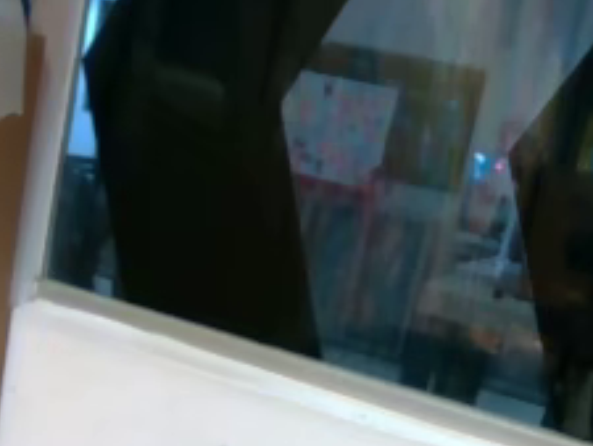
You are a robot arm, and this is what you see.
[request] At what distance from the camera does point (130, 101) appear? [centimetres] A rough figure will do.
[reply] Roughly 84 cm
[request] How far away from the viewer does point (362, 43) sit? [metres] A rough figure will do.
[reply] Roughly 0.76 m
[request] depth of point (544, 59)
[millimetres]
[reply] Roughly 708 mm
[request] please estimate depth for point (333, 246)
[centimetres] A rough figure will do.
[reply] Roughly 77 cm
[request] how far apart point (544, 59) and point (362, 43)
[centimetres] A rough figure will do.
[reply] Roughly 15 cm
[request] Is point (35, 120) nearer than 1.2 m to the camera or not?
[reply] Yes
